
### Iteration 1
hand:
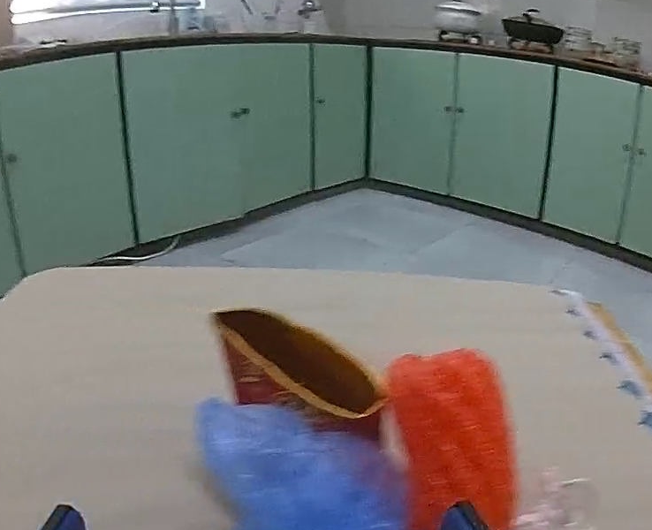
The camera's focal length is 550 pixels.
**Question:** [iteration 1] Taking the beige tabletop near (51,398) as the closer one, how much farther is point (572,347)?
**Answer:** 0.07 metres


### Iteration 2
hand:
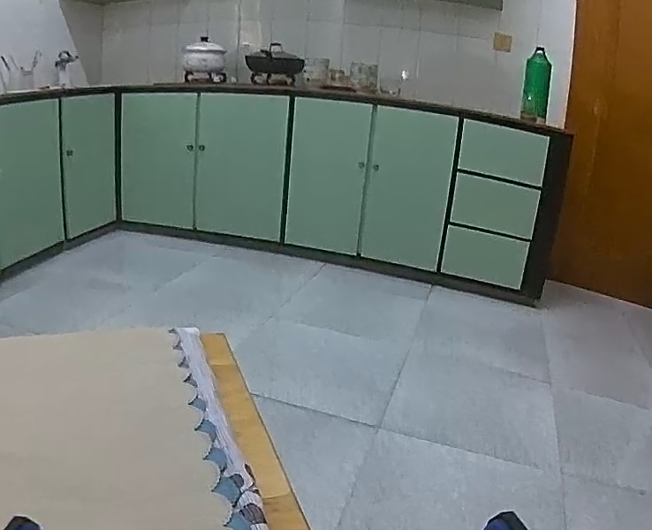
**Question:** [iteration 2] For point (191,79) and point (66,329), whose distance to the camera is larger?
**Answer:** point (191,79)

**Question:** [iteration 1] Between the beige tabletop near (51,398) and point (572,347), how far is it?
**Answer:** 0.37 metres

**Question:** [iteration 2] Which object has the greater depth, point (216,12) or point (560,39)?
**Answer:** point (216,12)

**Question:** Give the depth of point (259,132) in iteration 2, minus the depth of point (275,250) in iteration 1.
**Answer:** 0.44 metres

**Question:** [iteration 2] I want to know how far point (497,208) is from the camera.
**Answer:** 2.18 metres

